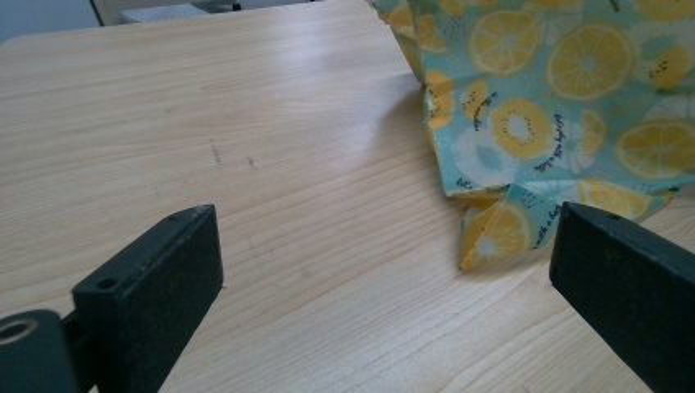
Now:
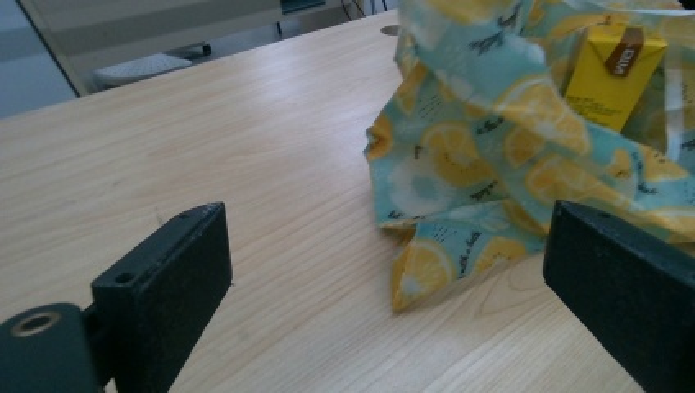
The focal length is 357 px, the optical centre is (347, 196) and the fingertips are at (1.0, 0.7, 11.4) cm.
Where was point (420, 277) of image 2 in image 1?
[498, 240]
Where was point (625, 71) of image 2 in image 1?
out of view
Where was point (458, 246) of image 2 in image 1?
[541, 216]
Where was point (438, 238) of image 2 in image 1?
[525, 204]
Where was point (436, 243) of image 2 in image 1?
[522, 208]
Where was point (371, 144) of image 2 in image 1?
[431, 112]
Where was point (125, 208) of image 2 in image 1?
[179, 135]
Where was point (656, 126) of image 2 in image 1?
out of view
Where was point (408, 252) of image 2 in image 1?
[493, 213]
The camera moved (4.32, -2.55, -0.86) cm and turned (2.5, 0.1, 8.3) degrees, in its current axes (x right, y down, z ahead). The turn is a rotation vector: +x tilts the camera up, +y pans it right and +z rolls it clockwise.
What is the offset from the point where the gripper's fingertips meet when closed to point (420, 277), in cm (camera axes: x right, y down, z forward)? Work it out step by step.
In image 1: (498, 240)
Lens distortion: small
Without the rotation = (498, 240) rotated by (-2.5, -0.1, -8.3) degrees = (504, 233)
Parallax in x = 504 - 420 = 84 px
Pixels from centre = 504 - 347 = 157 px
Depth = (focal length · move right - pixels from centre · move ahead) / parallax = (357 · 4.32 - 157 · (-0.86)) / 84 = (1542.24 - (-135.02)) / 84 = 1677.26 / 84 = 20.0 cm
Right of the camera = (x - centre x) · depth / focal length = (420 - 347) · 20.0 / 357 = 4.1 cm
Down from the camera = (y - centre y) · depth / focal length = (277 - 196) · 20.0 / 357 = 4.5 cm
Offset = (right, down, depth) - fingertips = (4.1, 4.5, 20.0) - (1.0, 0.7, 11.4) = (3.1, 3.8, 8.6) cm
Between the fingers? no
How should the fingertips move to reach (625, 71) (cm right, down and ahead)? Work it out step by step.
In image 1: out of view, so can't triangulate
Depth by eye ≈ 21.6 cm
Right of the camera ≈ 17.0 cm
Down from the camera ≈ -7.7 cm
Offset = (right, down, depth) - fingertips = (17.0, -7.7, 21.6) - (1.0, 0.7, 11.4) = (16.0, -8.4, 10.2) cm
Between the fingers? no
